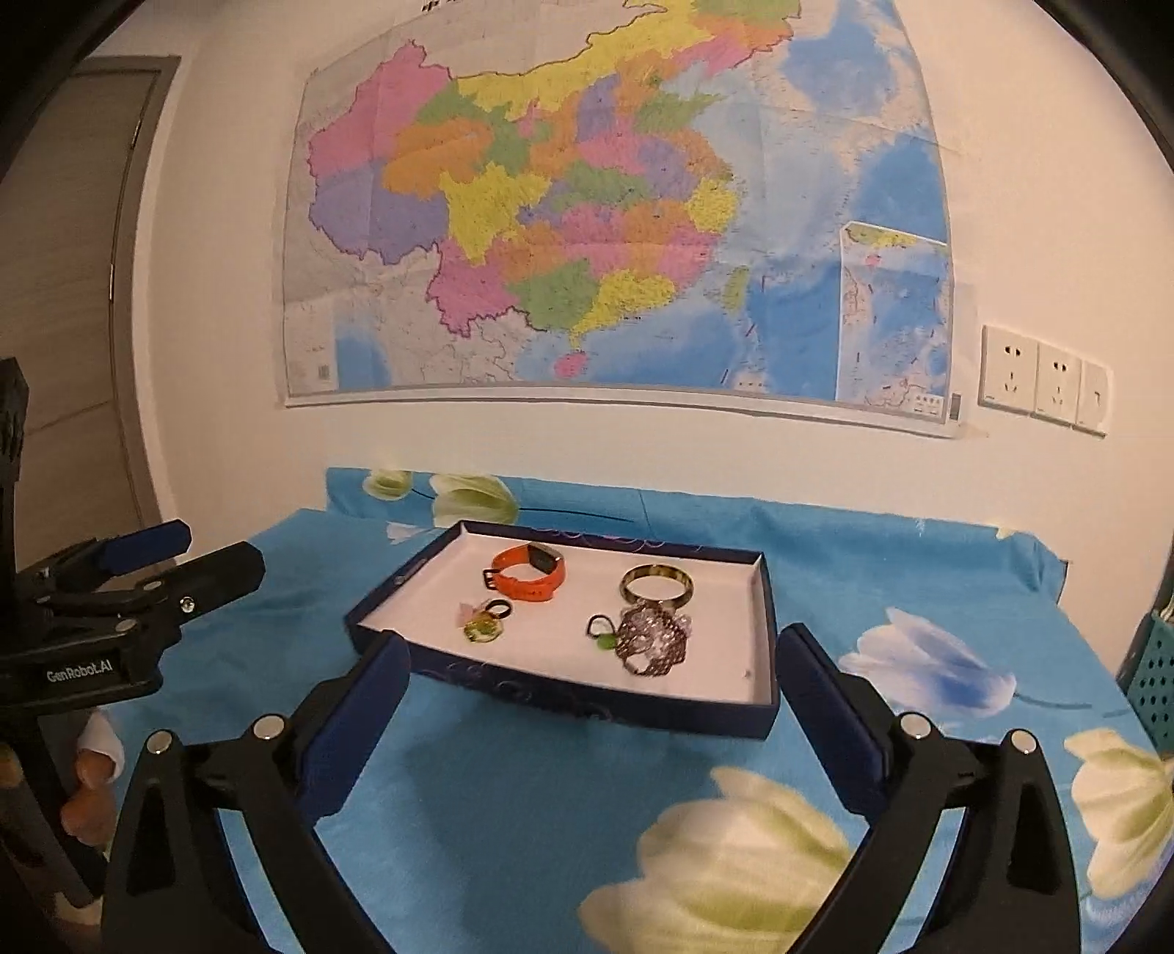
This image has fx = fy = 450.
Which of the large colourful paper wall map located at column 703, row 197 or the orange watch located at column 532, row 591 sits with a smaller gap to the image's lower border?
the orange watch
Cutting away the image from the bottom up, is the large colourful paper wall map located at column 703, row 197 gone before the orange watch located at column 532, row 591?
no
